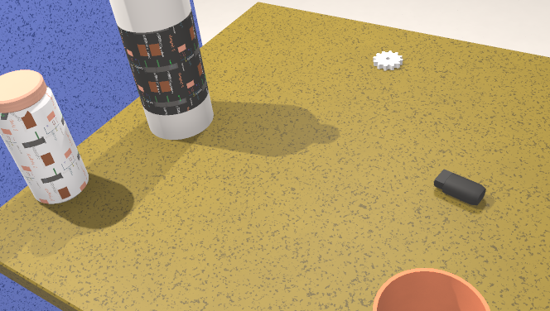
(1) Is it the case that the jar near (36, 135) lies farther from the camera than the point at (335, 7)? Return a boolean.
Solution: False
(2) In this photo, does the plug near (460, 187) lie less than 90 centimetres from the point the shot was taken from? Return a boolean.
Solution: True
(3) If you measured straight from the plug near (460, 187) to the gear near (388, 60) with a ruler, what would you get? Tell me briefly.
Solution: Around 27.4 centimetres, point to point.
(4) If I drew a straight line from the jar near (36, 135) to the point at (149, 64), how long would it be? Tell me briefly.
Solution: About 14.8 centimetres, straight-line.
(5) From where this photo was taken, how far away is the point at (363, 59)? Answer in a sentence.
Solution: Its depth is about 81.2 centimetres.
